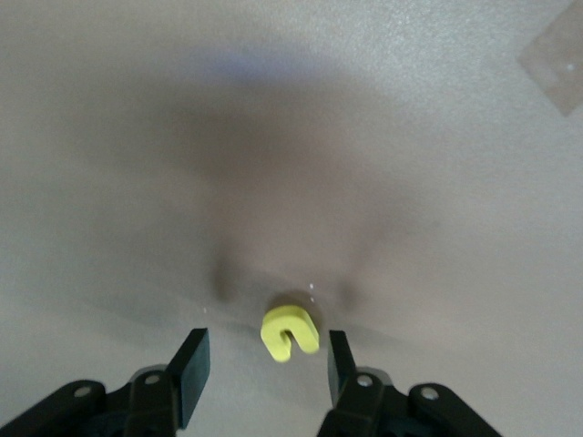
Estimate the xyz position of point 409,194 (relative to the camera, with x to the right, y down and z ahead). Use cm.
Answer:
(4.6, -1.0, 13.9)

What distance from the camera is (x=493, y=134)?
0.422 ft

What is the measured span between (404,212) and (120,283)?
12.9cm

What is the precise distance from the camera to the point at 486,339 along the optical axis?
0.166 m

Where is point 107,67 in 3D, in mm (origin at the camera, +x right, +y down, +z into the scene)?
(-66, -54, 124)

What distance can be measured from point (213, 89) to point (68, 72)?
52 mm

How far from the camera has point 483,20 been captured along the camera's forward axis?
4.50 inches

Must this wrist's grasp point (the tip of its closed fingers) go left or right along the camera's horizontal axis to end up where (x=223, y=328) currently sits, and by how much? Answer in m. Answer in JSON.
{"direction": "left", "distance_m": 0.023}

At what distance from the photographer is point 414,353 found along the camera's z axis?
6.75 inches

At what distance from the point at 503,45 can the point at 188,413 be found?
0.554 ft

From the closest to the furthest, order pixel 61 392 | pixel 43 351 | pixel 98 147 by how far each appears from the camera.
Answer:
pixel 61 392
pixel 98 147
pixel 43 351

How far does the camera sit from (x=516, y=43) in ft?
0.382

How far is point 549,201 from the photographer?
138 mm

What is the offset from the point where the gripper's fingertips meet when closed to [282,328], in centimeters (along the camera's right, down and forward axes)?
(0.6, -1.1, -0.5)

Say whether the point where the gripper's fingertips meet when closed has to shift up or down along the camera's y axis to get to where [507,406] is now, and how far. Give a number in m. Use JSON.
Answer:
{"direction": "down", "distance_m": 0.038}

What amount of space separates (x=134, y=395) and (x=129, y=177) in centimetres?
8.0

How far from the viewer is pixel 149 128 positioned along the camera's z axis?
13.2cm

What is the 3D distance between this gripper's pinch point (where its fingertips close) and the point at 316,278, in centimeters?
4.1

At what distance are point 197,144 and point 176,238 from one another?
4.2cm

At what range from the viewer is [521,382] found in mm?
177

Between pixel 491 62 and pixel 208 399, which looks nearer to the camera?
pixel 491 62

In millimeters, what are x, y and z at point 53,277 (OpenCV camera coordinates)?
(-111, 26, 161)

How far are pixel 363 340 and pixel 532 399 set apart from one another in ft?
0.319

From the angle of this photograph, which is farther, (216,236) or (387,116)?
(216,236)

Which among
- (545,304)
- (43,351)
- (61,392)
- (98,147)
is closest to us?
(61,392)

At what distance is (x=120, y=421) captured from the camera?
0.337 ft

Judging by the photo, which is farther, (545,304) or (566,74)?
(545,304)
